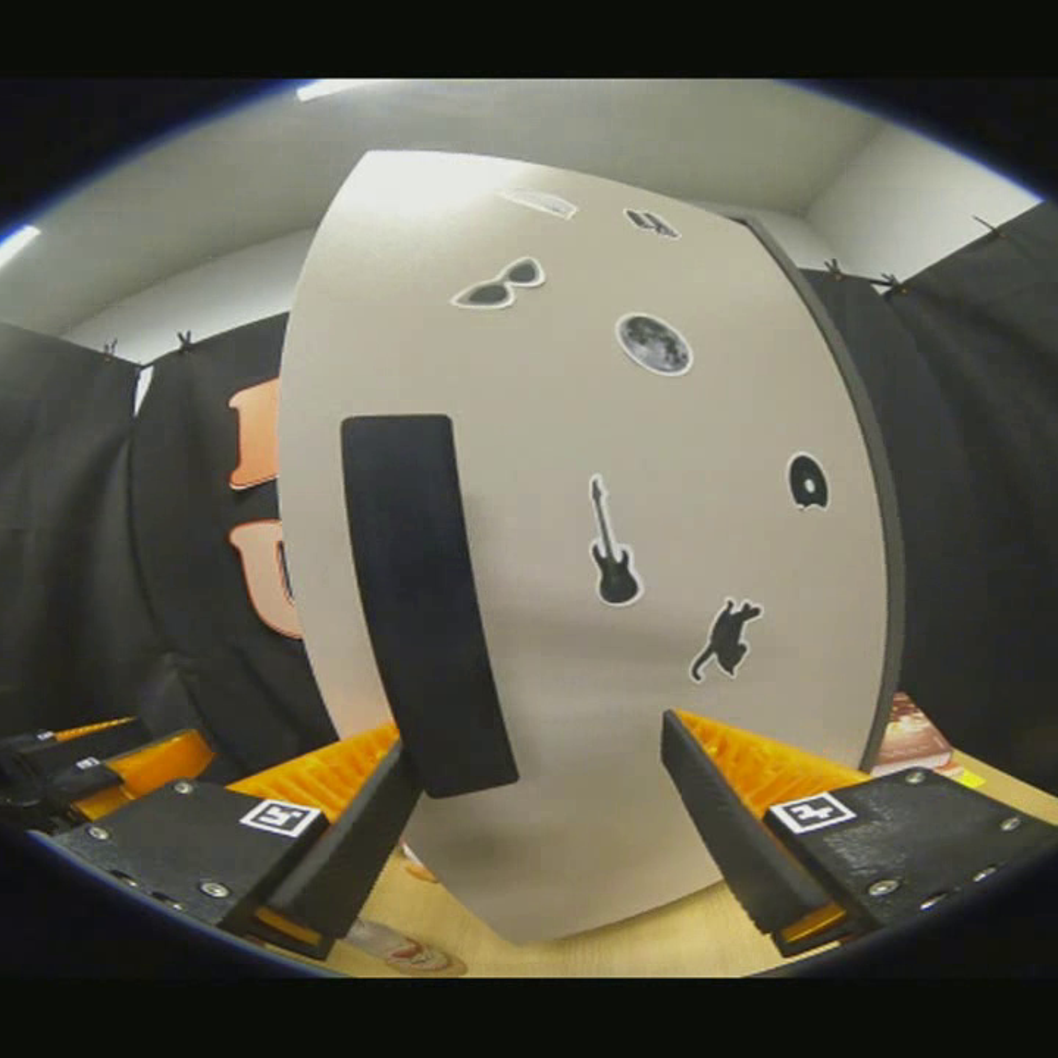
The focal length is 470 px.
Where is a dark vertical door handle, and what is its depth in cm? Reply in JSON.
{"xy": [413, 567], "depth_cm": 11.9}
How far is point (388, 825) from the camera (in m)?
0.095
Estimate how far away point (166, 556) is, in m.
0.752
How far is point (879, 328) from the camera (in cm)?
99.2
